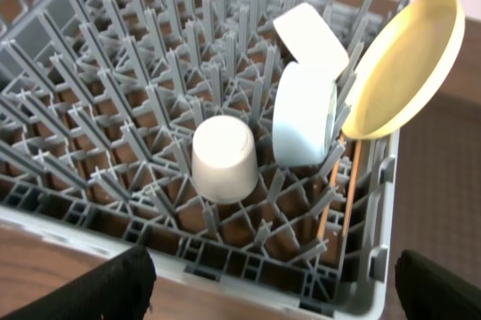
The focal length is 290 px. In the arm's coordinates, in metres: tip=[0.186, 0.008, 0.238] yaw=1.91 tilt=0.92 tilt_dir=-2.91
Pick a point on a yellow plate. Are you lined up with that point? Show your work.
Yellow plate: pixel (408, 59)
Spot straight below the gripper: (246, 285)
Offset right in the image ≈ 0.183 m
Offset up in the image ≈ 0.254 m
Image right, in the arm's axes = (cos(yaw), sin(yaw)) = (cos(1.91), sin(1.91)) = (-0.333, 0.943)
Image up, in the arm's axes = (-sin(yaw), cos(yaw)) = (-0.943, -0.333)
Move = offset right × image right + offset up × image up = 0.183 × (-0.333, 0.943) + 0.254 × (-0.943, -0.333) = (-0.300, 0.088) m
New position = tip + move = (0.186, 0.008) + (-0.300, 0.088) = (-0.114, 0.096) m
Distance to move = √((-0.300)² + 0.088²) = 0.313 m
Lined up (within 0.02 m)? 0.313 ≥ 0.02, so no
